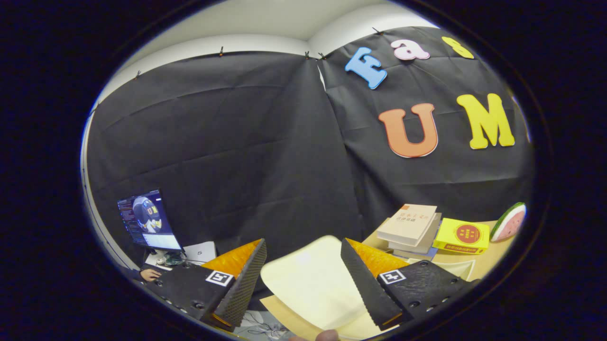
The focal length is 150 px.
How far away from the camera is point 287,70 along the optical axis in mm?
775

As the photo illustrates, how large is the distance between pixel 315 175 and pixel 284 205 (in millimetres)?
264

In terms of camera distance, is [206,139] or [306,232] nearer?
[206,139]

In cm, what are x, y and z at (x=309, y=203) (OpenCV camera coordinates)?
(0.8, 21.0, 88.3)

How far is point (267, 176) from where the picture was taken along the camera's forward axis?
0.82 metres

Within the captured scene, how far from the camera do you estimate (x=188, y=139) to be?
1.920 feet

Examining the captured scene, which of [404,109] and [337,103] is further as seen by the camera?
[337,103]

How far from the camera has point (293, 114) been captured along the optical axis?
82.8 centimetres

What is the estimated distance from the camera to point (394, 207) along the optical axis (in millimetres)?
836

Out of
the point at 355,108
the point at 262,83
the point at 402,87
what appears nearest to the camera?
the point at 402,87

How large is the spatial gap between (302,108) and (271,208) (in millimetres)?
698

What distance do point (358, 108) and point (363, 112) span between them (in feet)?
0.17

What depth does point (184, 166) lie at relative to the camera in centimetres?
59.6

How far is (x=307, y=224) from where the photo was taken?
88.3cm

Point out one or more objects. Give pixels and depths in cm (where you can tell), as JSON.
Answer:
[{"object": "person", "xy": [326, 335]}, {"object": "paper sheet", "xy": [199, 252], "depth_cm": 64.1}, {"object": "yellow book", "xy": [462, 237]}, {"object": "toy watermelon slice", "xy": [508, 221]}, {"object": "wooden table", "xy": [491, 262]}, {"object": "lit monitor", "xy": [147, 220]}]

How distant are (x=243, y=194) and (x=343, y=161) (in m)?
0.64

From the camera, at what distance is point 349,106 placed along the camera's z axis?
35.52 inches

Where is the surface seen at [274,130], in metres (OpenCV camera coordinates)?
(-0.184, -0.264, 0.790)
